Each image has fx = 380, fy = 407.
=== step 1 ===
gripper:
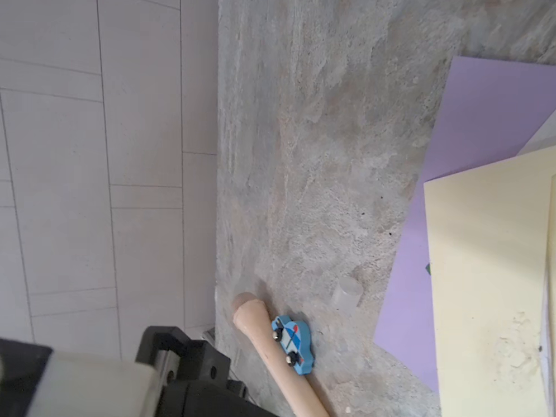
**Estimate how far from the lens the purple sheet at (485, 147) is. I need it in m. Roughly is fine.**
0.24

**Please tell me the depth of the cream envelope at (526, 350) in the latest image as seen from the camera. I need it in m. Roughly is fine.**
0.20

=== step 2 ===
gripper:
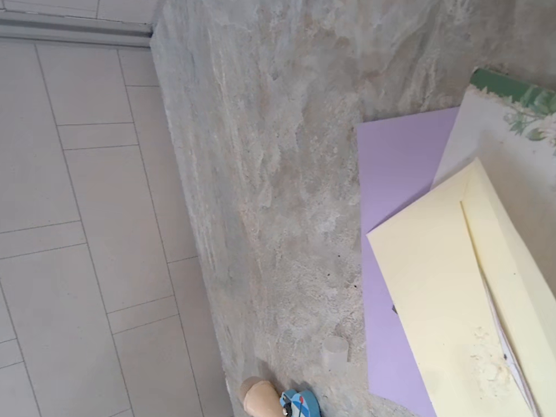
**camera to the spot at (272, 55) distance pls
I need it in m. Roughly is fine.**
0.40

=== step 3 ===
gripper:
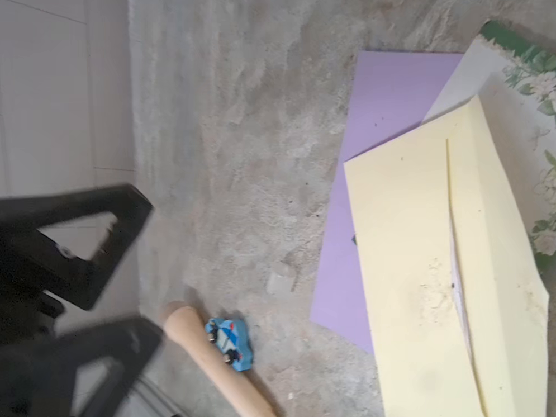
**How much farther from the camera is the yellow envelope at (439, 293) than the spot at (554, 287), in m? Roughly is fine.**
0.04

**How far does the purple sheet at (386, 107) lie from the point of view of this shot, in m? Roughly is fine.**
0.30

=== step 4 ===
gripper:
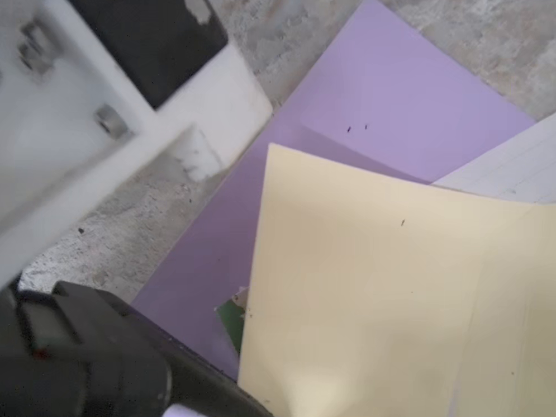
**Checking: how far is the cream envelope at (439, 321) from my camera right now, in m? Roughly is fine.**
0.14

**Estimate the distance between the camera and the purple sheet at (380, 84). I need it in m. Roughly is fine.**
0.17

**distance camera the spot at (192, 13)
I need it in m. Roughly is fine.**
0.10

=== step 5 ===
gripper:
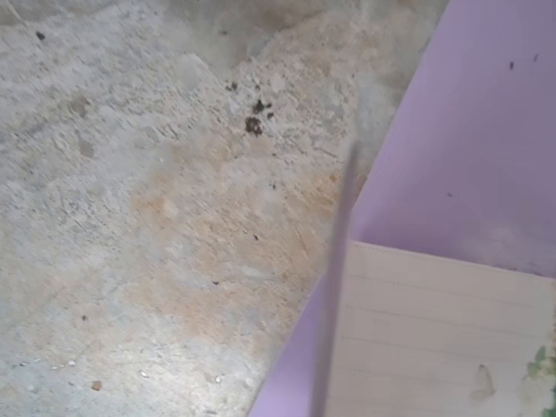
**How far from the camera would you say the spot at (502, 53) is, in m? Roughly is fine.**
0.13

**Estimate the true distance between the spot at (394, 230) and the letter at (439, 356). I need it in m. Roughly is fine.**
0.05

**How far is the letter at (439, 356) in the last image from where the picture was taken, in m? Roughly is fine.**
0.12

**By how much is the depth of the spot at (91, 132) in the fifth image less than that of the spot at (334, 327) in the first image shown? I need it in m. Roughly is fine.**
0.24

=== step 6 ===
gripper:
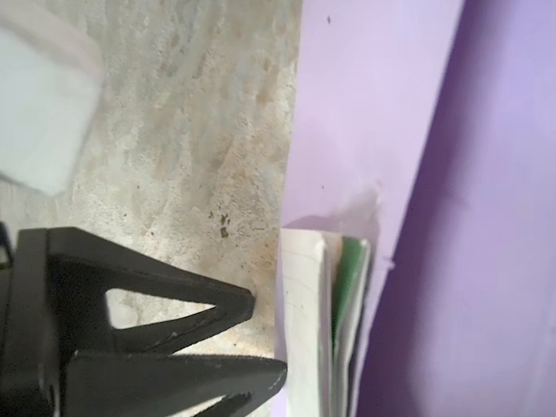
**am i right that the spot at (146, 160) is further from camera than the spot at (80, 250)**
Yes

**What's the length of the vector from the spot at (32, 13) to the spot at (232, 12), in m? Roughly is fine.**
0.12

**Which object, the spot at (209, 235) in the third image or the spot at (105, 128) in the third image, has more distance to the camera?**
spot at (105, 128) in the third image

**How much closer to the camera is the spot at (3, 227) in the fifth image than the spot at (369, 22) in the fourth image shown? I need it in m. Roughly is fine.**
0.03

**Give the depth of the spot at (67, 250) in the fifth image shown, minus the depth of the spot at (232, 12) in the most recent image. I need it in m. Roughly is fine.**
-0.04

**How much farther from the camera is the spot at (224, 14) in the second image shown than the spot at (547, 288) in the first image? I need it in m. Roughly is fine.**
0.28

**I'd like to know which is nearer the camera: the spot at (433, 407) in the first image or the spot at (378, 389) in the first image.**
spot at (433, 407) in the first image

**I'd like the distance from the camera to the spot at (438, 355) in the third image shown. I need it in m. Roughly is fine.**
0.25

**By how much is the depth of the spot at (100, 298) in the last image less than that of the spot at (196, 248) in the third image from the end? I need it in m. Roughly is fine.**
0.03

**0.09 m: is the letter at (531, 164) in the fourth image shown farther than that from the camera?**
Yes

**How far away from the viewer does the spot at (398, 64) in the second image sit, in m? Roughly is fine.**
0.26

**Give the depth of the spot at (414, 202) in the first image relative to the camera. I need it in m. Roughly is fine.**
0.29

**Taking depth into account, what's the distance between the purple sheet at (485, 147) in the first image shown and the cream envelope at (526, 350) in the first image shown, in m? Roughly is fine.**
0.12

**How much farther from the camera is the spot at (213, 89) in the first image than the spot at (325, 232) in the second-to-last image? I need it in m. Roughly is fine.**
0.61

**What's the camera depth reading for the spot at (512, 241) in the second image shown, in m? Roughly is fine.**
0.18

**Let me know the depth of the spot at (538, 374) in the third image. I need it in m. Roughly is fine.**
0.17

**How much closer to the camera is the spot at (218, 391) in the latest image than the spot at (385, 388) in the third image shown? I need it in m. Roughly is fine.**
0.17

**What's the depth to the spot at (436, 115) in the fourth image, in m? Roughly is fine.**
0.16

